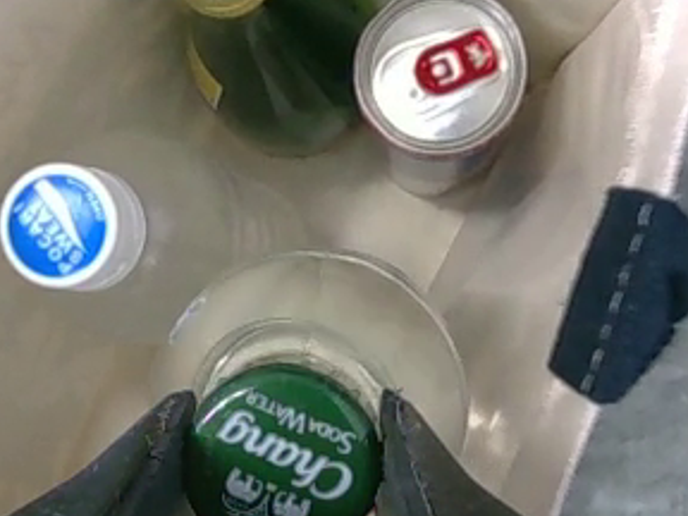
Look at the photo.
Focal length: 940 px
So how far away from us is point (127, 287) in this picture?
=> 25.4 cm
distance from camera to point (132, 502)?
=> 9.6 cm
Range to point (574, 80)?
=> 29.1 cm
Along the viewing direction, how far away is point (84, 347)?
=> 40.0 cm
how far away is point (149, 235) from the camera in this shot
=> 25.5 cm
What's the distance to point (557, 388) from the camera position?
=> 16.7 cm
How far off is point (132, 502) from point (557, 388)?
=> 9.3 cm
